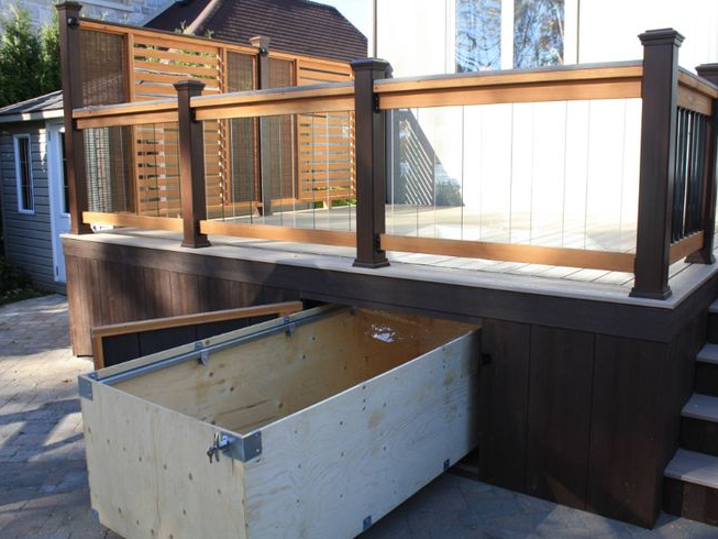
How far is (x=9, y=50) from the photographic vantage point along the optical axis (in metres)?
10.7

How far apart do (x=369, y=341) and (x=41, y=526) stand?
70.7 inches

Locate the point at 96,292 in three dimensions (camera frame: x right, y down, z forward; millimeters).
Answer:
(-1946, 167, 5444)

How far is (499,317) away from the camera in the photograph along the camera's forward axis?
10.6 feet

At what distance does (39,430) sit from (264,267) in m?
1.57

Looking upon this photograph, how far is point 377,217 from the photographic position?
3.70 meters

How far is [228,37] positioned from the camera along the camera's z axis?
13.8 m

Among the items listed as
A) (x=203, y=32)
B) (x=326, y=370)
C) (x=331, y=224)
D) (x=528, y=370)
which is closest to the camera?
(x=528, y=370)

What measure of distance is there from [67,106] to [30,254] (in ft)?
15.3

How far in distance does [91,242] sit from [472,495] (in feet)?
11.4

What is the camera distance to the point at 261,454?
220cm

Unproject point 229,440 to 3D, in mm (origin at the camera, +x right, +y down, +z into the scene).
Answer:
(-381, 503, 2154)

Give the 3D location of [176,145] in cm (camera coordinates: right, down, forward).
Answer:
(-157, -106, 630)

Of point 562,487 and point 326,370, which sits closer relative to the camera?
point 562,487

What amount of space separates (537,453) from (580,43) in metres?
3.81

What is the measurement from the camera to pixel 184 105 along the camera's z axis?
4478 millimetres

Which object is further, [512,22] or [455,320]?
[512,22]

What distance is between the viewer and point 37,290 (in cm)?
938

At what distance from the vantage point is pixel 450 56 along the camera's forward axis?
21.9ft

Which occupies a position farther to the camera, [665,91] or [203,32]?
[203,32]

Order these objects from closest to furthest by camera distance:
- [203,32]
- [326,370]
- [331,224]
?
[326,370], [331,224], [203,32]

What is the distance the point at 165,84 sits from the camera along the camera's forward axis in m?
6.50

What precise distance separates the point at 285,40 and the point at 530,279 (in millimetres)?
12822
